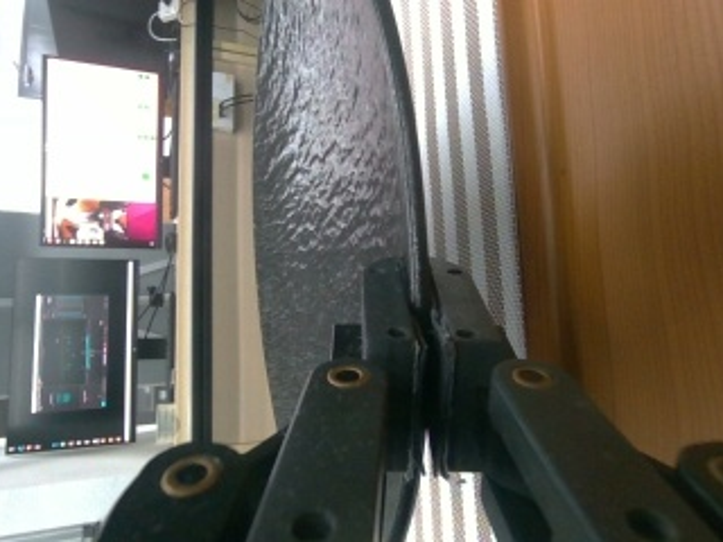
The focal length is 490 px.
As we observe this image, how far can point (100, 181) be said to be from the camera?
1.568 meters

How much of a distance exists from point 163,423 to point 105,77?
1.125m

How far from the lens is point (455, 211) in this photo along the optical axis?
0.830 feet

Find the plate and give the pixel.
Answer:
(328, 170)

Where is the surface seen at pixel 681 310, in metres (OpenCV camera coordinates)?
(0.089, 0.011, 0.136)

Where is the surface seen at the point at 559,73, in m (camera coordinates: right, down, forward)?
(0.074, -0.074, 0.181)

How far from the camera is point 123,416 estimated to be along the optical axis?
157.0cm

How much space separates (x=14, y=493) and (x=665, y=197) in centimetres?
143.6

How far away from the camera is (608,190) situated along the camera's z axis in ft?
0.524

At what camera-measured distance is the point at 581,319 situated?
0.557ft

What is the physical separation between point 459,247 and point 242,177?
4.151ft

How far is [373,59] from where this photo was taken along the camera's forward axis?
0.132 meters

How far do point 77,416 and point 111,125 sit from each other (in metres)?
0.940

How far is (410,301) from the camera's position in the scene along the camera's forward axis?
0.094 meters

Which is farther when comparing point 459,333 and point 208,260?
point 208,260

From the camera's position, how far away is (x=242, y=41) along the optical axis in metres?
1.469

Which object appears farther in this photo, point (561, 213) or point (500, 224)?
point (500, 224)

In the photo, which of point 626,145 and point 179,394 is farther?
point 179,394
